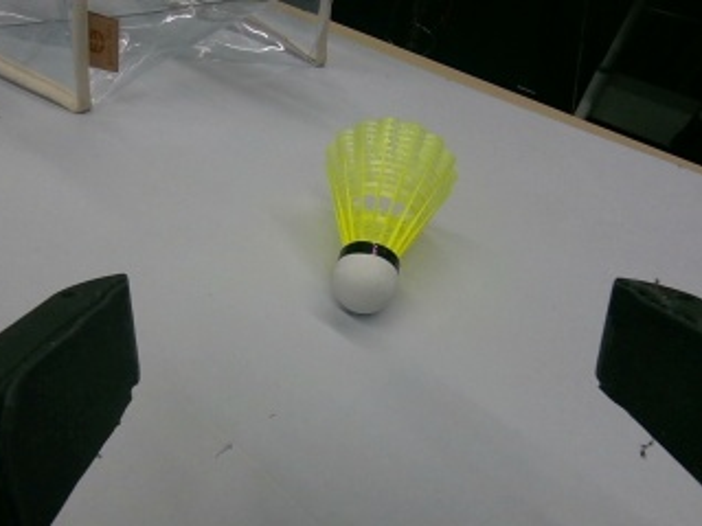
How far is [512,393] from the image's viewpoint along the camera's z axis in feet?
0.62

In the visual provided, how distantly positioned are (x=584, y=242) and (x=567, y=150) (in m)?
0.12

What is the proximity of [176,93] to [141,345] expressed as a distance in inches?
8.83

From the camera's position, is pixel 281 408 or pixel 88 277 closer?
pixel 281 408

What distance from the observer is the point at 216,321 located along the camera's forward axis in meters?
0.19

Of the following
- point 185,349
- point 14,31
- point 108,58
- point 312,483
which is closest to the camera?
point 312,483

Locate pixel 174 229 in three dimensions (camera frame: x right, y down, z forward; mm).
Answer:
(-85, -16, 225)

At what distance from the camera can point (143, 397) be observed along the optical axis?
158 millimetres

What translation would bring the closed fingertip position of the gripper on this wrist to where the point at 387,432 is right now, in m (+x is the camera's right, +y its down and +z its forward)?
(0.009, 0.052, 0.053)

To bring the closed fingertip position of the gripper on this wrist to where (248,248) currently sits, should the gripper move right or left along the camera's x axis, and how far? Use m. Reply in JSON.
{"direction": "left", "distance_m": 0.051}

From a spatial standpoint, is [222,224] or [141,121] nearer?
[222,224]

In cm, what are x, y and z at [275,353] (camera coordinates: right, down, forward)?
(-2.9, 3.5, 18.2)

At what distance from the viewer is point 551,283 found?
0.24 m

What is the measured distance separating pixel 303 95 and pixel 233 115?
0.07m

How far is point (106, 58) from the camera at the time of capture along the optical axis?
281 mm

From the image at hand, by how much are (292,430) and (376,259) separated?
0.07m

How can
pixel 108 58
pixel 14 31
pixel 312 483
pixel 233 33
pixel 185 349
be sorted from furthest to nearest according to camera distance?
pixel 233 33
pixel 14 31
pixel 108 58
pixel 185 349
pixel 312 483

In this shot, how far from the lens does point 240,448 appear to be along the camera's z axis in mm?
152

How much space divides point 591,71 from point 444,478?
176.3 centimetres

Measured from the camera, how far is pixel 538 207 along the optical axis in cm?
29.8

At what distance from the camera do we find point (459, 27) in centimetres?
174.2

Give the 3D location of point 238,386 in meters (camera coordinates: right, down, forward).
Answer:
(-0.040, 0.044, 0.168)

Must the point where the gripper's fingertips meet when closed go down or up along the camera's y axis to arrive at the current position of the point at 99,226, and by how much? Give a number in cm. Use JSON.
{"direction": "up", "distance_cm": 2.3}

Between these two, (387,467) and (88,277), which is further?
(88,277)

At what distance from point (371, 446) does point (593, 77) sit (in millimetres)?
1597

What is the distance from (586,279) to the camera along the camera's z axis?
0.25 metres

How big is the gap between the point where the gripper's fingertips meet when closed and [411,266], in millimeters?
125
